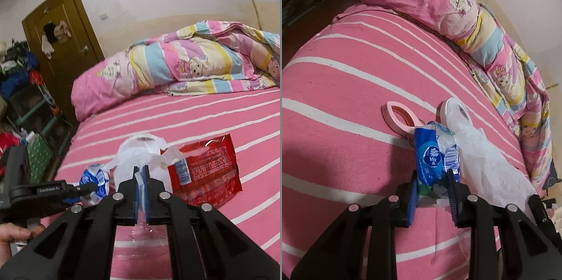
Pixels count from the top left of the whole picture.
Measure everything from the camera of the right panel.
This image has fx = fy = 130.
**Question:** Depth to the pink striped bedsheet @ (332, 90), please. In m, please. Number only.
**Answer:** 0.109

**Question:** The spot at pixel (484, 167) and the spot at pixel (429, 80): which is further from the camera?
**Answer:** spot at pixel (429, 80)

**Question:** Do you think the spot at pixel (378, 46) or the spot at pixel (333, 88) is closer to the camera?
**Answer:** spot at pixel (333, 88)

**Question:** Please report the distance between the lens and the spot at pixel (326, 192). In m, please. Number only.
**Answer:** 0.084

**Question:** I'd like to know the distance between the spot at pixel (498, 211) and the spot at pixel (333, 88). In m, please. Number only.
**Answer:** 0.180

**Question:** Check the photo: how much farther is the spot at pixel (491, 56) than the spot at pixel (498, 211) in m? Number only.
**Answer:** 0.277

**Question:** Find the real distance, not the image one, between the pink striped bedsheet @ (332, 90) and the spot at pixel (429, 80). In m, please. Number only.
**Answer:** 0.161

